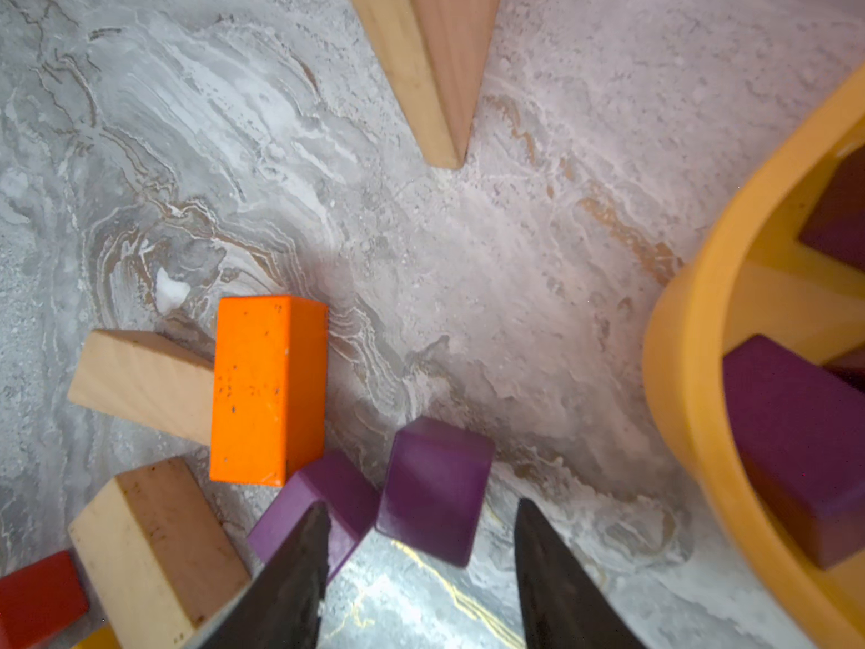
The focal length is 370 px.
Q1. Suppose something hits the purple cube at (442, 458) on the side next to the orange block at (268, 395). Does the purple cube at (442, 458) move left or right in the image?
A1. right

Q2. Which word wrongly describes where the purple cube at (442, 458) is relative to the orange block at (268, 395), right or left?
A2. left

